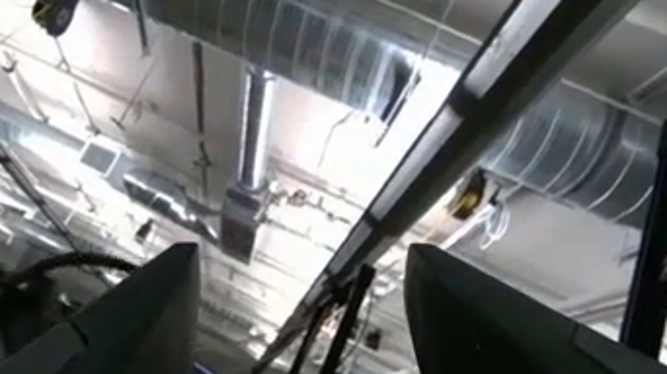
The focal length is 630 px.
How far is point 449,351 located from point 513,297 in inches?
0.48

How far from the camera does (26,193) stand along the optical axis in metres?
5.454

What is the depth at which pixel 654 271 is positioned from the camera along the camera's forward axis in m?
0.866

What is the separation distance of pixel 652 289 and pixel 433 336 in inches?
33.86

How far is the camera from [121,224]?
5.721m

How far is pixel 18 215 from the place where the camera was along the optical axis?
217.68 inches

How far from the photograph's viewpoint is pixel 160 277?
85 mm

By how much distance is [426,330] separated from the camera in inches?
3.85

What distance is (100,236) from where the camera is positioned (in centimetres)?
567.8

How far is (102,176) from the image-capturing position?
211.66 inches

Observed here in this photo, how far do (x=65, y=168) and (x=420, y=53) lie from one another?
13.241 feet

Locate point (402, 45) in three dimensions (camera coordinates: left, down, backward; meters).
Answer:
(-0.267, -0.563, -2.541)

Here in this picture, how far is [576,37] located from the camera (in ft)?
5.345

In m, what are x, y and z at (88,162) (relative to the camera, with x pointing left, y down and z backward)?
(2.168, -0.215, -5.368)

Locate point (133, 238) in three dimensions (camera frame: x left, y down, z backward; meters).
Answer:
(1.870, 0.483, -5.737)
